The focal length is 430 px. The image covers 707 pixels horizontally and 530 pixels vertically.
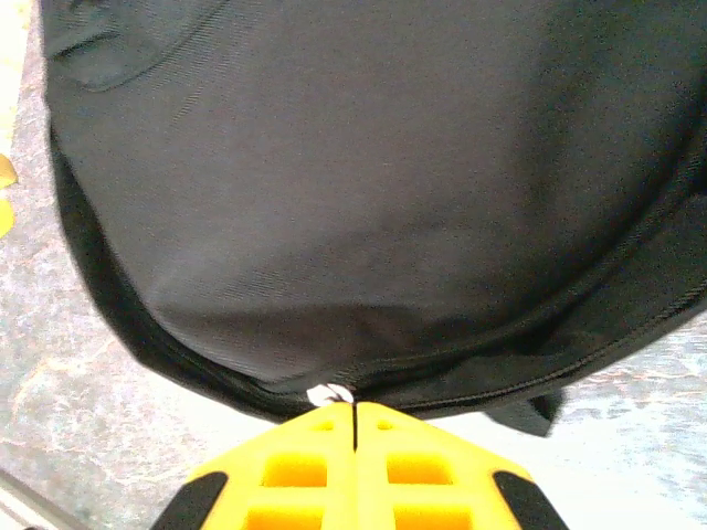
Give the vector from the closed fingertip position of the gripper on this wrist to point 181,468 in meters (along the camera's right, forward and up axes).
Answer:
(-0.132, 0.225, -0.119)

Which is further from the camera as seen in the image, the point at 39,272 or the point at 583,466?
the point at 39,272

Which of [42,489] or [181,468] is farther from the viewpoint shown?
[42,489]

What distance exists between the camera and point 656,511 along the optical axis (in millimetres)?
185

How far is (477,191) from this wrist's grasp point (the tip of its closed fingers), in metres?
0.101

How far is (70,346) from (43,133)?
0.234 metres

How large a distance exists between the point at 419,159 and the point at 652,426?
15.6cm

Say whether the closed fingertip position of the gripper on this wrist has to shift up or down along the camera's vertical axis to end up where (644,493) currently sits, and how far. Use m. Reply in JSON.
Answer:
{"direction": "down", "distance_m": 0.066}

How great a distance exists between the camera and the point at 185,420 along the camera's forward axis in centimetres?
32.2

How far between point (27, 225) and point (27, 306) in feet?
0.285

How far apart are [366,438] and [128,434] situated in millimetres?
353

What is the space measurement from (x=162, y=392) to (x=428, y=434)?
317 mm

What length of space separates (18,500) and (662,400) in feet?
1.786

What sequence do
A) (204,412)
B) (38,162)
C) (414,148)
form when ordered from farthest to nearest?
(38,162), (204,412), (414,148)

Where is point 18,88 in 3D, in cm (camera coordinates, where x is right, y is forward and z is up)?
(-39.9, 50.3, 20.3)

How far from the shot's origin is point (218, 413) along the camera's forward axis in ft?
1.006

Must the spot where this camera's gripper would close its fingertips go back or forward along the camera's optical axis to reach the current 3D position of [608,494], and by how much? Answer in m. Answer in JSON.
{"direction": "forward", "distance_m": 0.100}

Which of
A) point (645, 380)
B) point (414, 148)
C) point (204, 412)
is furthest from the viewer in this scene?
point (204, 412)

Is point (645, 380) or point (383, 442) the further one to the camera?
point (645, 380)

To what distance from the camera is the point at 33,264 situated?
17.53 inches

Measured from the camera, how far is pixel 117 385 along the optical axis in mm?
362

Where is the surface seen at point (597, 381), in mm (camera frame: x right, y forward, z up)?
(111, 199, -56)

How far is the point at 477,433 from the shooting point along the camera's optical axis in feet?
0.729

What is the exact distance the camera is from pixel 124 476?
0.349 m

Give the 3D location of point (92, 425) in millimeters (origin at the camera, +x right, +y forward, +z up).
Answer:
(-233, 375, -144)

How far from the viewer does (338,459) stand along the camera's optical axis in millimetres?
69

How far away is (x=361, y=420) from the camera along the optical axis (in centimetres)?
8.2
